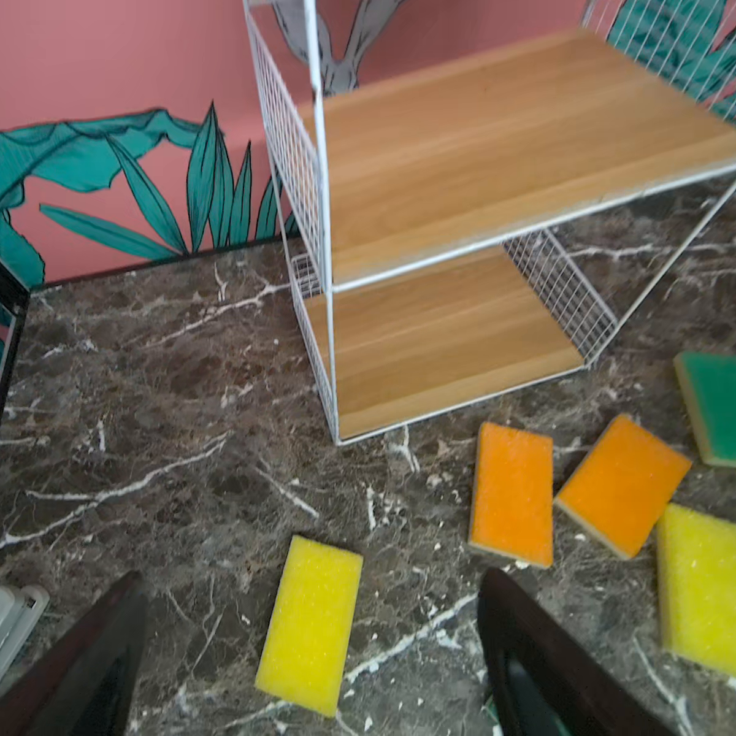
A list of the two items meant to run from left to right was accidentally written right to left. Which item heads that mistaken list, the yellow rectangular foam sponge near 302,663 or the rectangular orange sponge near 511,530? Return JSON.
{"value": "the rectangular orange sponge"}
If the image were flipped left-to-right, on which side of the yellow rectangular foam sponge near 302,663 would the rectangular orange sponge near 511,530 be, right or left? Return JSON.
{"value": "left"}
